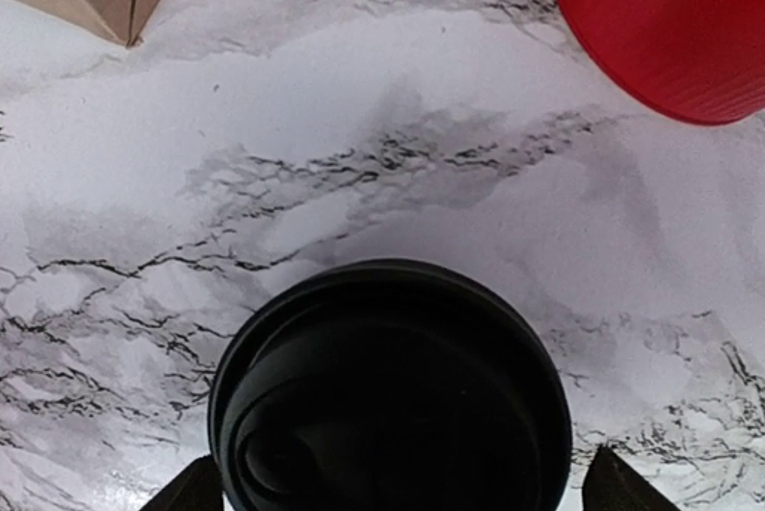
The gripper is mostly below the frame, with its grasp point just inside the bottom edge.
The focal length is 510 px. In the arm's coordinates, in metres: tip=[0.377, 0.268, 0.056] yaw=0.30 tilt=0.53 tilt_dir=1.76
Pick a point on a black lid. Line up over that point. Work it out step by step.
Black lid: pixel (389, 414)
Where the gripper would land: (403, 488)
Gap right in the picture ≈ -0.003 m
Gap up in the picture ≈ 0.018 m
Picture right, in the arm's axes = (cos(yaw), sin(yaw)) = (cos(0.30), sin(0.30)) = (0.955, 0.296)
Picture up, in the arm's axes = (-sin(yaw), cos(yaw)) = (-0.296, 0.955)
Move = gap right × picture right + gap up × picture up = -0.003 × (0.955, 0.296) + 0.018 × (-0.296, 0.955) = (-0.008, 0.016) m
Target = tip + move = (0.377, 0.268) + (-0.008, 0.016) = (0.369, 0.284) m
Distance to move = √((-0.008)² + 0.016²) = 0.018 m
Already lined up (within 0.02 m)? 0.018 < 0.02, so yes
